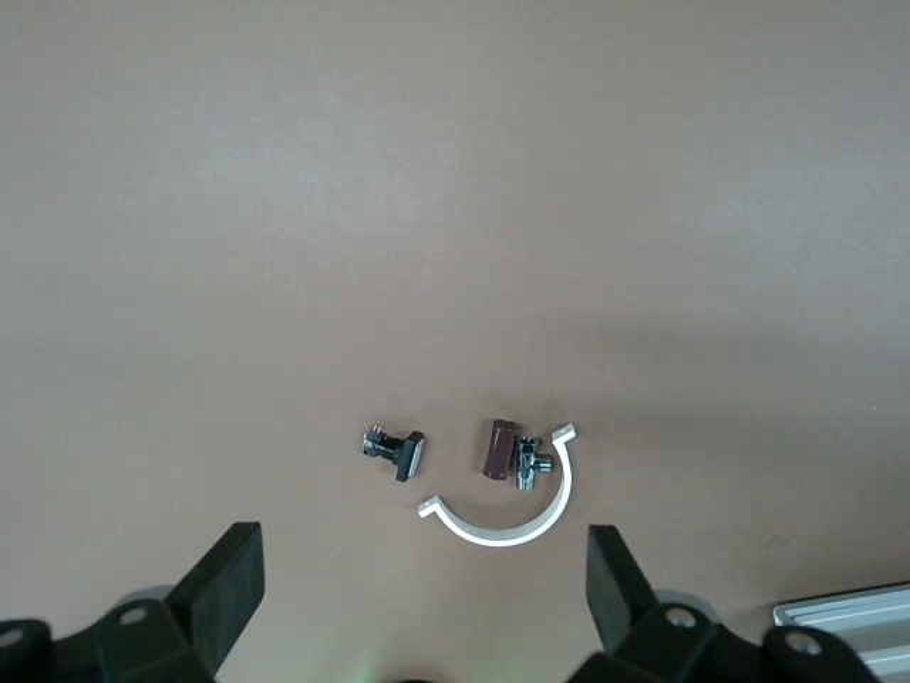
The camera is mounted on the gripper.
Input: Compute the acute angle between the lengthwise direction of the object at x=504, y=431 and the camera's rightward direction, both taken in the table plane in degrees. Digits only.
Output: 77
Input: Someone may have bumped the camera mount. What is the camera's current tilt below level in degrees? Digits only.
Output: 79
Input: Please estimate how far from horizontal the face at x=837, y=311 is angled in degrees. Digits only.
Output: 0
